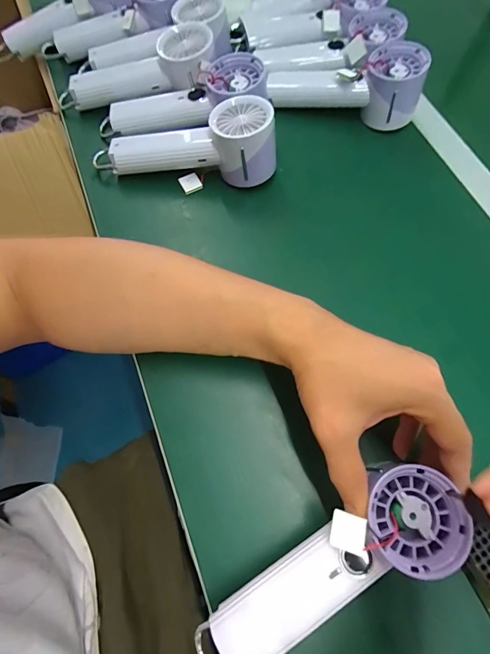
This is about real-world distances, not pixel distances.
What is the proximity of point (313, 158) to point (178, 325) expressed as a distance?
268 mm

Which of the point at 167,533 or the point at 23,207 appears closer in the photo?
the point at 167,533

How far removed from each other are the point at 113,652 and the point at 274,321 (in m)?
0.36

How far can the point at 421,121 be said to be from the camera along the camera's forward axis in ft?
1.35

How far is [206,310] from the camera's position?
24.9cm

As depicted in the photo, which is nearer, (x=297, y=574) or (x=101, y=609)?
(x=297, y=574)

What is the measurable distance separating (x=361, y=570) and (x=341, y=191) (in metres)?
0.36

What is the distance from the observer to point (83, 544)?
0.38m

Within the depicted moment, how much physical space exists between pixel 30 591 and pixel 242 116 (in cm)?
45.2

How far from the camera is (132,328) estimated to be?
0.858 feet

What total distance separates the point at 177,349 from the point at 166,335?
2.3cm

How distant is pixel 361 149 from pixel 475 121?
701mm

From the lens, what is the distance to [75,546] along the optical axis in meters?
0.38

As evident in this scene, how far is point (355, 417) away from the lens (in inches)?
8.46

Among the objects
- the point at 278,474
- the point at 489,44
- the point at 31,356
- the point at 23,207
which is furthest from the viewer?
the point at 31,356

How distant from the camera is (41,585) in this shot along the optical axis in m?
0.29

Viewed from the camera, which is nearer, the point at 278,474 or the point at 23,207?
the point at 278,474

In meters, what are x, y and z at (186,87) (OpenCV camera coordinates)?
(-0.064, -0.259, 0.381)

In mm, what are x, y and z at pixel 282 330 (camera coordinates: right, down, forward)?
(26, 2, 240)

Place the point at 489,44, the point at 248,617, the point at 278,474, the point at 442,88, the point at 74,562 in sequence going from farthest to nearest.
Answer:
the point at 442,88, the point at 489,44, the point at 74,562, the point at 278,474, the point at 248,617

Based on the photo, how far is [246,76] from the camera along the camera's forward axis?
372 mm

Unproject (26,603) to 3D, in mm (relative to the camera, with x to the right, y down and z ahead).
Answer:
(-174, 220, 280)

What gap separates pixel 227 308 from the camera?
9.80 inches
